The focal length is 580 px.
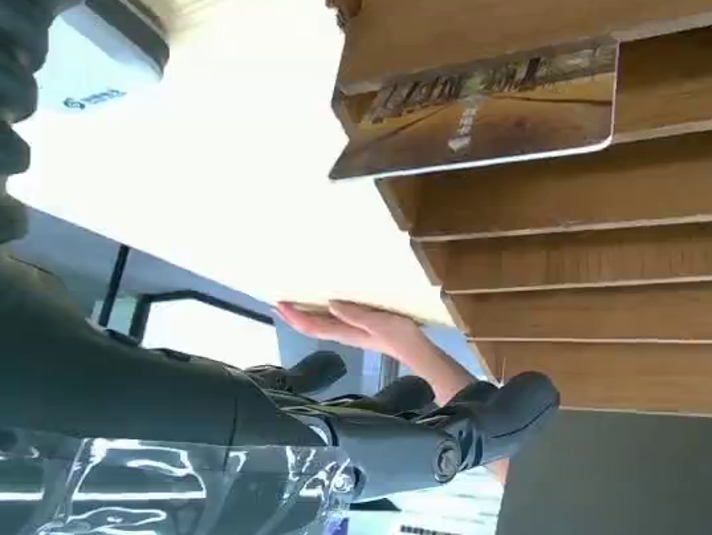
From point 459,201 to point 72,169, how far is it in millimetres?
330

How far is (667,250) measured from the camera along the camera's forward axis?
14.9 cm

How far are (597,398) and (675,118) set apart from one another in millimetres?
111

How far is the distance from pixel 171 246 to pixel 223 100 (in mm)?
269

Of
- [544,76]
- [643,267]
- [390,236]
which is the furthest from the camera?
[390,236]

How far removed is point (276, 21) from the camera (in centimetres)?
23.8

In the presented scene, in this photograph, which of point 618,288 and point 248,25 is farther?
point 248,25

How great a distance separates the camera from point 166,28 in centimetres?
25.2

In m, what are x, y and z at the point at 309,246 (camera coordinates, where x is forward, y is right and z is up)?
(0.499, -0.039, 0.018)

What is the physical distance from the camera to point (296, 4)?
0.226 m

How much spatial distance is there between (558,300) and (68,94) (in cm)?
23.0

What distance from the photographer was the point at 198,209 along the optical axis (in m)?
0.447

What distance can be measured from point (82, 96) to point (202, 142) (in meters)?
0.085

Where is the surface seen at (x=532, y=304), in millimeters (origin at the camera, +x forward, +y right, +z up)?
(187, 59, -12)

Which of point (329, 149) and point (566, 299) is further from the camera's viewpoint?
point (329, 149)

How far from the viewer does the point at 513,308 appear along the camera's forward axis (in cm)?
19.0

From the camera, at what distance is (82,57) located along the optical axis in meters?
0.238

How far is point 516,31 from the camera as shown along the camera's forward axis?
4.50 inches

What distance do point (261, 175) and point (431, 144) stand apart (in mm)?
286

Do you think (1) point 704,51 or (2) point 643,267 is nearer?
(1) point 704,51

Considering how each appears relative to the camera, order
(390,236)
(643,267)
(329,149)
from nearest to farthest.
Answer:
(643,267)
(329,149)
(390,236)

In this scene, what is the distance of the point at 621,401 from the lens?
0.188 metres

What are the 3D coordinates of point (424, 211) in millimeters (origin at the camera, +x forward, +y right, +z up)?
(168, 21, 17)
